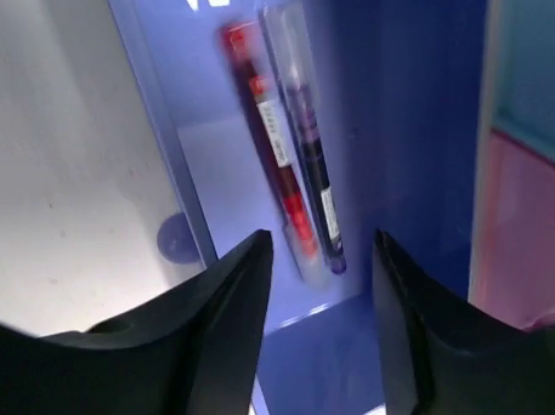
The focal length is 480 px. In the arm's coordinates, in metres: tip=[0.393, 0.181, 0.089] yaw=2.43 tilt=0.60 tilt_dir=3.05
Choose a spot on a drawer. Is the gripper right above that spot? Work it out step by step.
Drawer: pixel (354, 364)
Going straight down, the gripper lands at: (242, 146)
Offset right in the picture ≈ 0.035 m
Offset up in the picture ≈ -0.118 m
Picture right, in the arm's axes = (cos(yaw), sin(yaw)) = (cos(2.43), sin(2.43)) = (-0.757, 0.653)
Picture up, in the arm's axes = (-sin(yaw), cos(yaw)) = (-0.653, -0.757)
Move = offset right · picture right + offset up · picture up = 0.035 · (-0.757, 0.653) + (-0.118) · (-0.653, -0.757) = (0.051, 0.112) m
Target = tip + move = (0.393, 0.181) + (0.051, 0.112) = (0.444, 0.293) m
Length of the move = √(0.051² + 0.112²) = 0.123 m
Lined up (within 0.02 m)? 0.123 ≥ 0.02, so no
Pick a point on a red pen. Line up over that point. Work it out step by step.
Red pen: pixel (271, 152)
Going straight down, the gripper lands at: (242, 146)
Offset right in the picture ≈ 0.012 m
Offset up in the picture ≈ -0.004 m
Picture right, in the arm's axes = (cos(yaw), sin(yaw)) = (cos(2.43), sin(2.43)) = (-0.757, 0.653)
Picture up, in the arm's axes = (-sin(yaw), cos(yaw)) = (-0.653, -0.757)
Move = offset right · picture right + offset up · picture up = 0.012 · (-0.757, 0.653) + (-0.004) · (-0.653, -0.757) = (-0.006, 0.011) m
Target = tip + move = (0.393, 0.181) + (-0.006, 0.011) = (0.387, 0.192) m
Length of the move = √((-0.006)² + 0.011²) = 0.013 m
Lined up before the move (within 0.02 m)? 0.013 < 0.02, so yes
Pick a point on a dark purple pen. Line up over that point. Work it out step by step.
Dark purple pen: pixel (311, 164)
Going straight down, the gripper lands at: (242, 146)
Offset right in the picture ≈ 0.029 m
Offset up in the picture ≈ -0.013 m
Picture right, in the arm's axes = (cos(yaw), sin(yaw)) = (cos(2.43), sin(2.43)) = (-0.757, 0.653)
Picture up, in the arm's axes = (-sin(yaw), cos(yaw)) = (-0.653, -0.757)
Move = offset right · picture right + offset up · picture up = 0.029 · (-0.757, 0.653) + (-0.013) · (-0.653, -0.757) = (-0.013, 0.029) m
Target = tip + move = (0.393, 0.181) + (-0.013, 0.029) = (0.380, 0.210) m
Length of the move = √((-0.013)² + 0.029²) = 0.032 m
Lined up before the move (within 0.02 m)? 0.032 ≥ 0.02, so no
